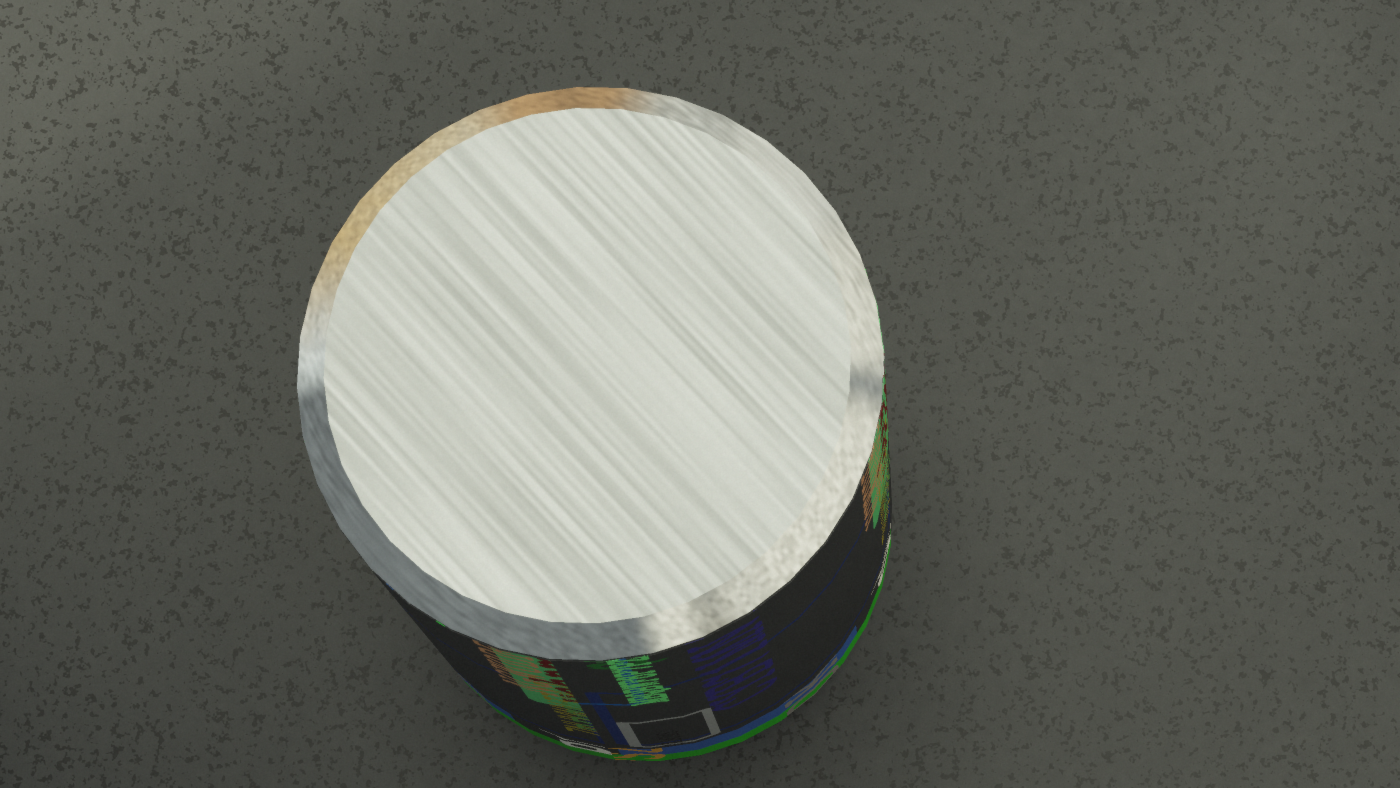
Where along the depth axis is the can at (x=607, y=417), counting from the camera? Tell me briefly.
The depth is 471 millimetres.
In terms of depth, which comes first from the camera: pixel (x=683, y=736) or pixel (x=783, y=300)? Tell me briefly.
Pixel (x=783, y=300) is closest.
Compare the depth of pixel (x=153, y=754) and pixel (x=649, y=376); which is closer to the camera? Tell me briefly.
Pixel (x=649, y=376), I think.
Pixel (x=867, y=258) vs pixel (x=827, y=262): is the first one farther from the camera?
yes
